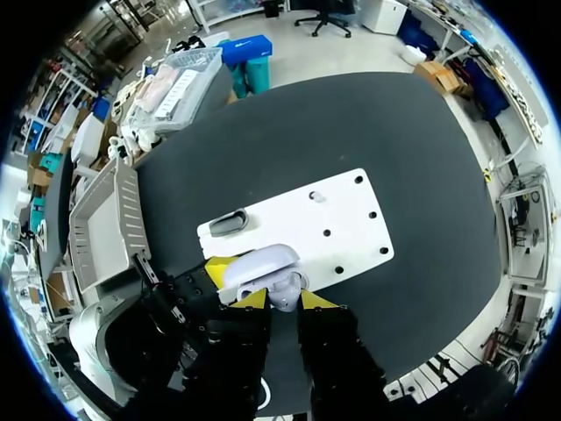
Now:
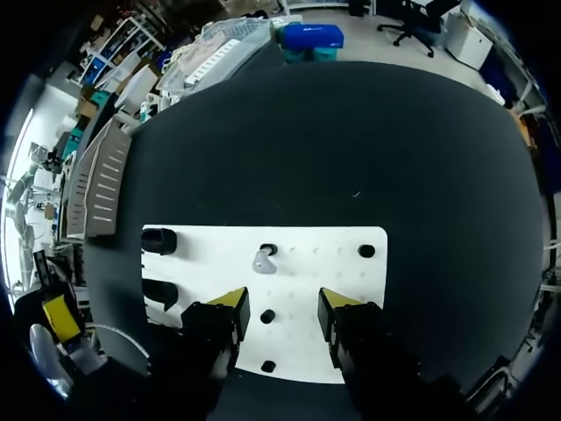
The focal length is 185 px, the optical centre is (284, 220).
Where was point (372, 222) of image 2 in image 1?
[355, 167]
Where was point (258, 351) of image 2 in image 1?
[329, 262]
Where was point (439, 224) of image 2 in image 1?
[388, 158]
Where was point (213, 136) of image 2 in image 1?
[239, 146]
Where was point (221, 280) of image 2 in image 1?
[289, 227]
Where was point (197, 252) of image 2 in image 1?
[263, 218]
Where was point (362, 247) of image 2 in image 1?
[356, 178]
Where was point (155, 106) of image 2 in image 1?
[122, 147]
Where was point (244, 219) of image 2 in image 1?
[288, 187]
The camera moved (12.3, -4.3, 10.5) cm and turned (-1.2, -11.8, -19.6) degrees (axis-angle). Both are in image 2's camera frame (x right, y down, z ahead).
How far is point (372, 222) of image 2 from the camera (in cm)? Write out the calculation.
In image 1: (355, 167)
Lens distortion: too large to triangulate
Depth by eye: about 14.8 cm
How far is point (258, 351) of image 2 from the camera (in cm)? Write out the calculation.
In image 1: (329, 262)
Lens distortion: too large to triangulate
Depth by eye: about 14.9 cm
